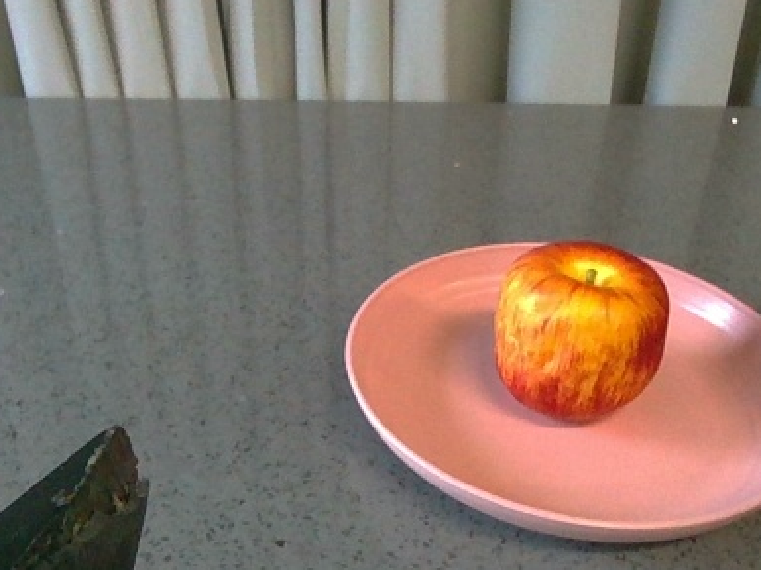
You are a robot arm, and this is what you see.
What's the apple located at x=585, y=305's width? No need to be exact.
7 cm
